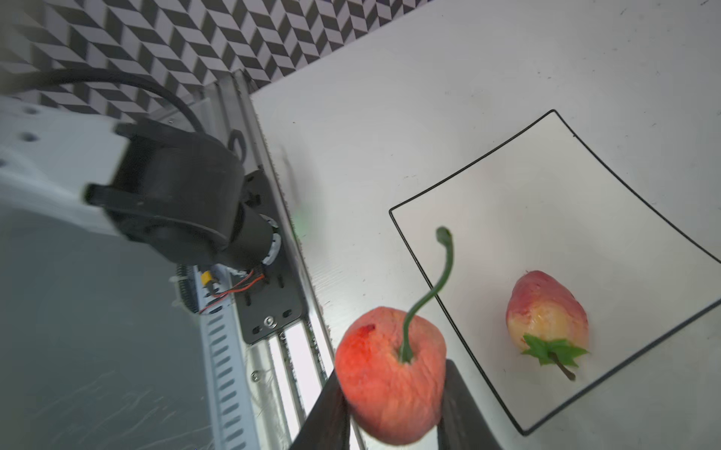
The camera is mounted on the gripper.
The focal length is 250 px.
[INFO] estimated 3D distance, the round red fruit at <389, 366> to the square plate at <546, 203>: 273 mm.
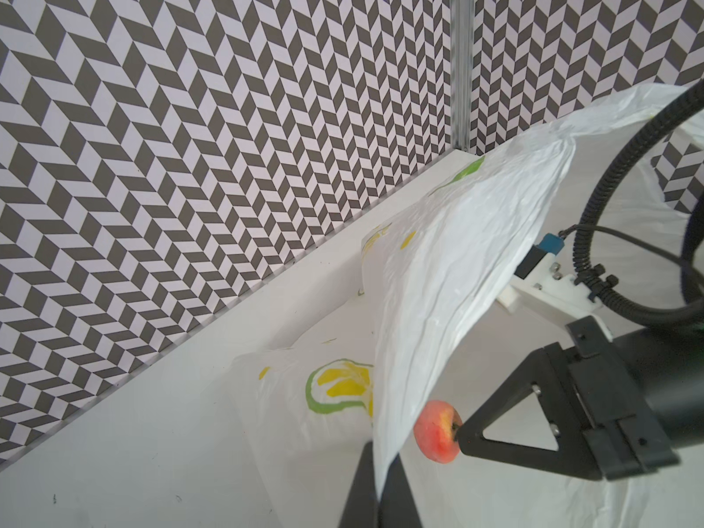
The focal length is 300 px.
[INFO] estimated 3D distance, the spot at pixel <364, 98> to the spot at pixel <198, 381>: 517 mm.
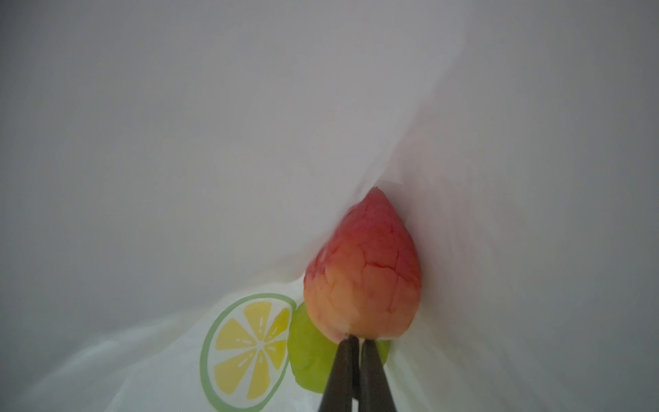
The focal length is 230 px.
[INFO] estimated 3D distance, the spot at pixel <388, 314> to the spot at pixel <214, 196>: 158 mm.
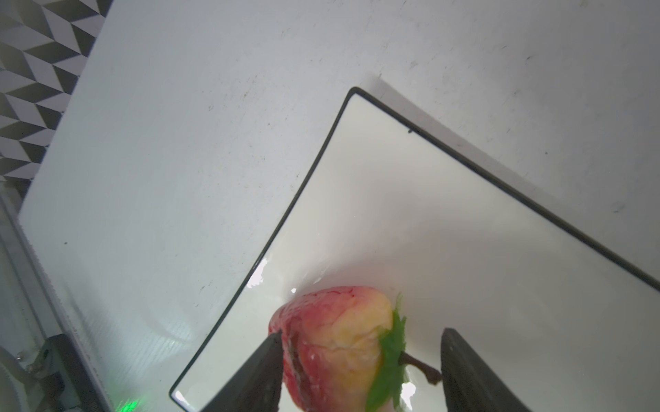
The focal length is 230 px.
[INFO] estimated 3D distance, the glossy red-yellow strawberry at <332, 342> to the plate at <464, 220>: 84 mm.
